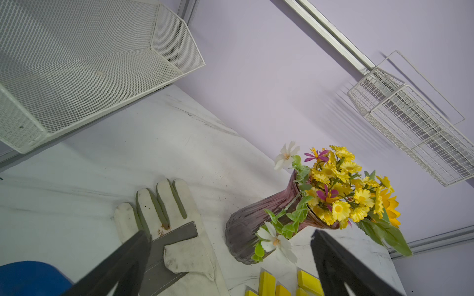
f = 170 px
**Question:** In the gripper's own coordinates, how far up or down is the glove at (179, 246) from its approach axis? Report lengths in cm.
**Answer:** Down by 20.2 cm.

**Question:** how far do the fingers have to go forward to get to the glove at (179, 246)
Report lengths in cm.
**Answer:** 13.2 cm.

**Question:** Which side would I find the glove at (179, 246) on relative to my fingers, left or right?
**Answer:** Left.

